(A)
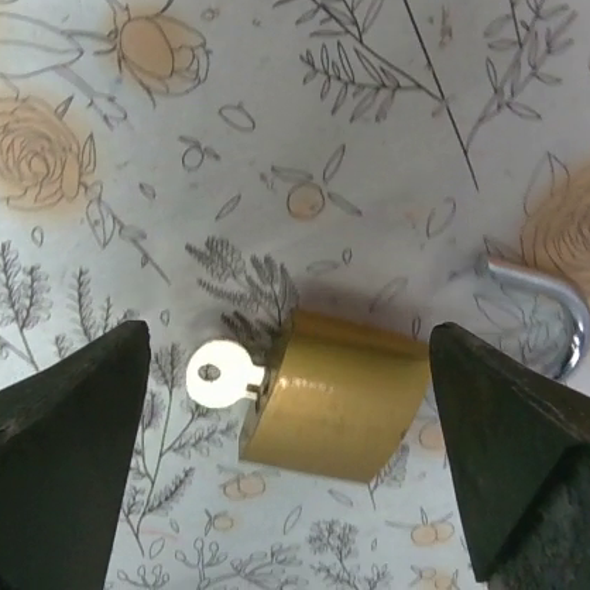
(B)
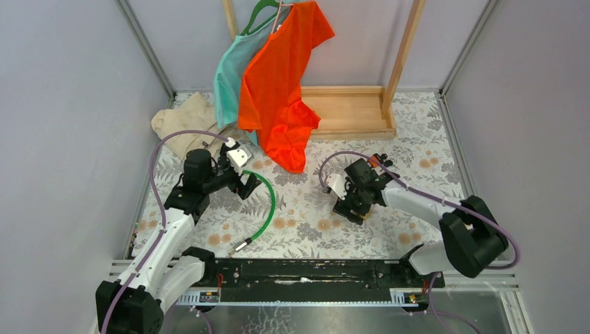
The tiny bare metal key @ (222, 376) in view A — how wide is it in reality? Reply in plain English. My estimate is 1.9 cm.
